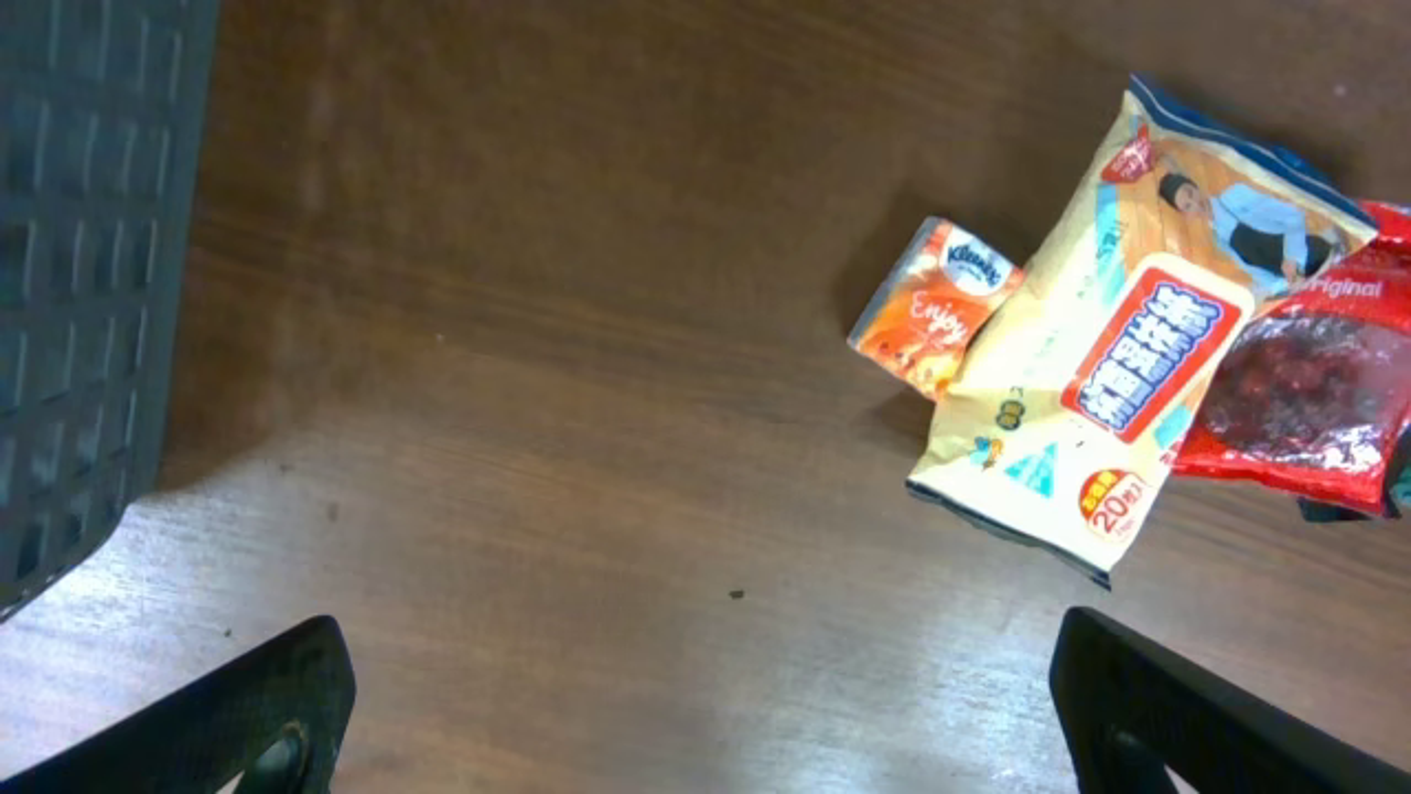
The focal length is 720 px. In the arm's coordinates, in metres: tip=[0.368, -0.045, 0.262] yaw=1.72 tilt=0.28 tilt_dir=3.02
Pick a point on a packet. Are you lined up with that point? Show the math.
Packet: pixel (1202, 223)
Going straight down, the gripper lands at: (664, 365)
Gap right in the image ≈ 0.236 m
Gap up in the image ≈ 0.073 m
Image right, in the arm's axes = (cos(yaw), sin(yaw)) = (cos(1.72), sin(1.72)) = (-0.149, 0.989)
Image up, in the arm's axes = (-sin(yaw), cos(yaw)) = (-0.989, -0.149)
Move = gap right × image right + gap up × image up = 0.236 × (-0.149, 0.989) + 0.073 × (-0.989, -0.149) = (-0.107, 0.223) m
Target = tip + move = (0.368, -0.045) + (-0.107, 0.223) = (0.261, 0.178) m
Distance to move = √((-0.107)² + 0.223²) = 0.247 m
Lined up (within 0.02 m)? 0.247 ≥ 0.02, so no
